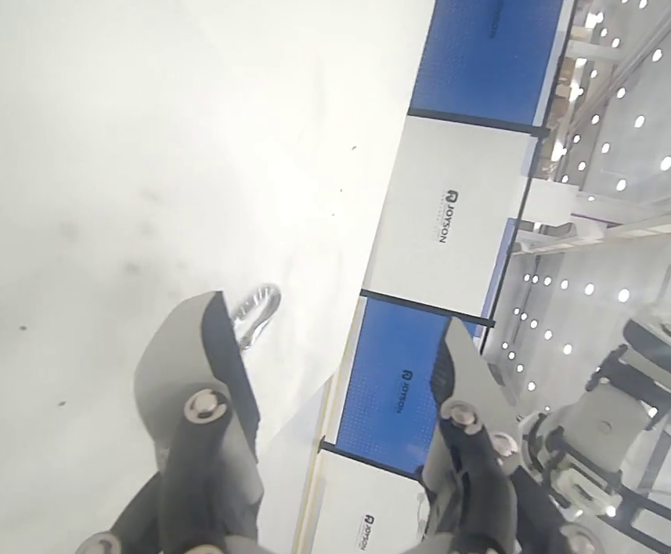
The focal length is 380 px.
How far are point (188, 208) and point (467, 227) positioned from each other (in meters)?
3.004

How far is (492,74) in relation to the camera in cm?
283.9

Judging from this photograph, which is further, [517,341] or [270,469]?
[517,341]

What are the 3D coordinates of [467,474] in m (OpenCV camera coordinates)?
(0.028, 0.041, 0.072)

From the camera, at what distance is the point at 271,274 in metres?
0.295

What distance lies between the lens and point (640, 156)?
17.158ft

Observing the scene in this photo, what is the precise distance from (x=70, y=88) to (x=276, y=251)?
178 millimetres

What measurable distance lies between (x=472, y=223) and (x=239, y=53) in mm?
2983

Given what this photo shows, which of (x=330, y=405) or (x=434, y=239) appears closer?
(x=434, y=239)

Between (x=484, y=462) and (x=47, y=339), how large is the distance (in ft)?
0.482

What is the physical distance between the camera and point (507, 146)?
2.840 metres

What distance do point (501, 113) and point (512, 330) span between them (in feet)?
16.633

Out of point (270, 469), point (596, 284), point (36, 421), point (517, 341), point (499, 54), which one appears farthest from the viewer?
point (517, 341)

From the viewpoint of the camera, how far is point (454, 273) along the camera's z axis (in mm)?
3004

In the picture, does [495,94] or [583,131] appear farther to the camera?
[583,131]

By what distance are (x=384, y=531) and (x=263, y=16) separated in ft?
13.311

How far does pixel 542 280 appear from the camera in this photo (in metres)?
6.577

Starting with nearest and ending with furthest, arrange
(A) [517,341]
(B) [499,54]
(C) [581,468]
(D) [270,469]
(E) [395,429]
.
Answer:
(C) [581,468] → (D) [270,469] → (B) [499,54] → (E) [395,429] → (A) [517,341]

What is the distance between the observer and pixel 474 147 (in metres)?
2.913

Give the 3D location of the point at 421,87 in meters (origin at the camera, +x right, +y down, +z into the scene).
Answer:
(0.661, -1.444, 3.013)

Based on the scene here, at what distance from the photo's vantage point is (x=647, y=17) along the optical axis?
5178mm

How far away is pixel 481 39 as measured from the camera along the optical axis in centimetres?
284.7

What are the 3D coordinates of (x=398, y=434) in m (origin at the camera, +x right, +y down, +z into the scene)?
(0.564, 1.412, 3.202)
